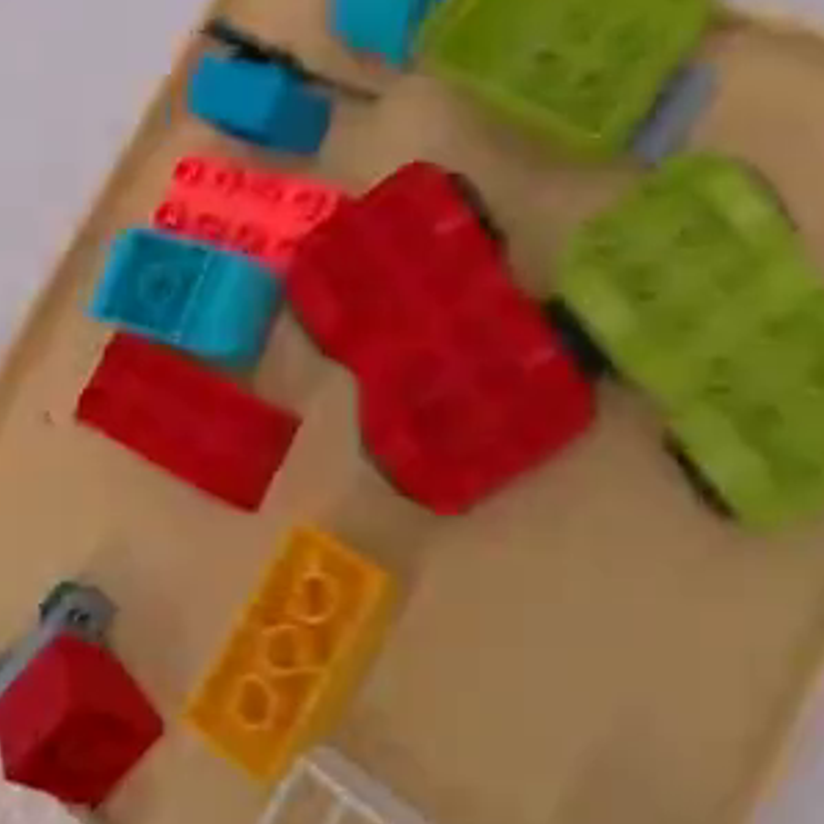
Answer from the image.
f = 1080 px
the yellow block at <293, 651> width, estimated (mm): 36
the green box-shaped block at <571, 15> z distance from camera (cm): 30.4
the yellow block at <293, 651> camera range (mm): 296
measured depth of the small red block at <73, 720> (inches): 11.7
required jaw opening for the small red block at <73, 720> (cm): 4.2
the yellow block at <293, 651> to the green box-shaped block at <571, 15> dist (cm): 19.4
